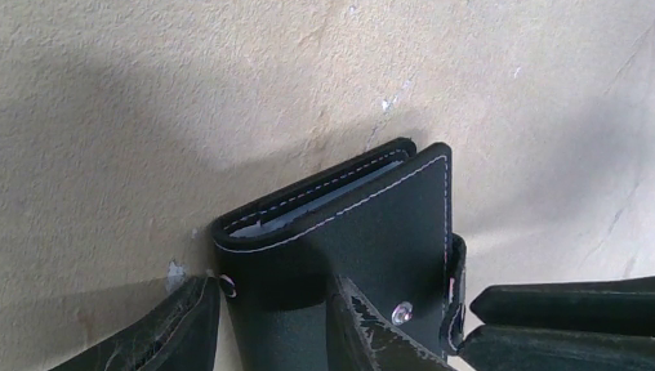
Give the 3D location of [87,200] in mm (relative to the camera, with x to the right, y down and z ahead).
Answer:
(-54, 3, 121)

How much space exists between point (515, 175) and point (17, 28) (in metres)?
0.186

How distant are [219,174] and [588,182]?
200 mm

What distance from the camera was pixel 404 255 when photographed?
169 mm

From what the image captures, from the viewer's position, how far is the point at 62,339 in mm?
129

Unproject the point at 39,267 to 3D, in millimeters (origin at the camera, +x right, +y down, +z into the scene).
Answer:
(-64, 18, 119)

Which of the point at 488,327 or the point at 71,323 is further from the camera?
the point at 488,327

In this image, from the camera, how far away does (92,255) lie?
0.126 m

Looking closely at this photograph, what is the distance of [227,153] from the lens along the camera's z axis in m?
0.139

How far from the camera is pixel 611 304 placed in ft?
0.538

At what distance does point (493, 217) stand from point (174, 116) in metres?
0.148

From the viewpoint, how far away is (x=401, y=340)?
0.096 meters

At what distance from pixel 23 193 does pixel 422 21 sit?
0.380 feet

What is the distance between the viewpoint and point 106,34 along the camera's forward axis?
11.1cm

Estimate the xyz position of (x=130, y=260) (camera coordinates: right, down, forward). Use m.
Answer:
(-0.048, 0.018, 0.133)

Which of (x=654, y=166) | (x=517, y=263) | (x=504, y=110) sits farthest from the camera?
(x=654, y=166)

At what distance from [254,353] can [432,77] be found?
9.9cm

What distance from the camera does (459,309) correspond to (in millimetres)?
193

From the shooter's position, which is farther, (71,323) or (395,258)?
(395,258)

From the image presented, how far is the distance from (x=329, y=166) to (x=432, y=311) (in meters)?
0.065

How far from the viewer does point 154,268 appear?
0.452ft

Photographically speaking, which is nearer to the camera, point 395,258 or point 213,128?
point 213,128

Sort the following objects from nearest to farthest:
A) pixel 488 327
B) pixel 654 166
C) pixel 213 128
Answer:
pixel 213 128, pixel 488 327, pixel 654 166
